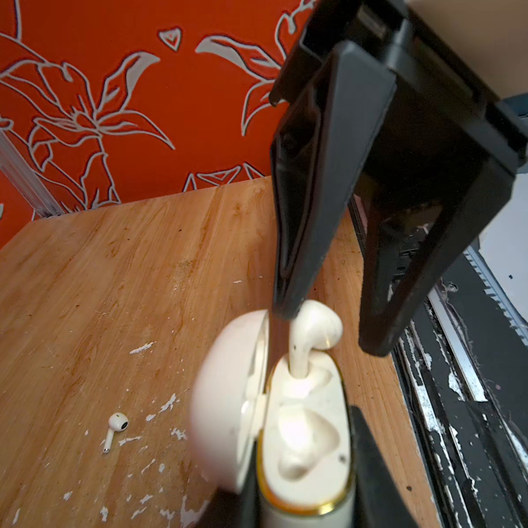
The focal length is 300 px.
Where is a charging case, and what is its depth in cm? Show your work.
Position in the image: (289, 411)
Endpoints: (189, 416), (348, 420)
Span in pixels = sqrt((348 - 189)^2 + (420 - 416)^2) = 159 px
Real span ≈ 3.8 cm
Distance = focal length * real span / span in pixels = 300 * 3.8 / 159 = 7.2 cm
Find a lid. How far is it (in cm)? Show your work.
Position in the image: (227, 400)
Endpoints: (191, 395), (263, 402)
Span in pixels = sqrt((263 - 191)^2 + (402 - 395)^2) = 72 px
Real span ≈ 1.7 cm
Distance = focal length * real span / span in pixels = 300 * 1.7 / 72 = 7.1 cm
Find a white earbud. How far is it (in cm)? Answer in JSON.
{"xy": [119, 420], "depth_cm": 29.8}
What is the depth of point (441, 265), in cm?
12.3
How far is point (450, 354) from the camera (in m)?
0.297
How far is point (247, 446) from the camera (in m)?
0.065
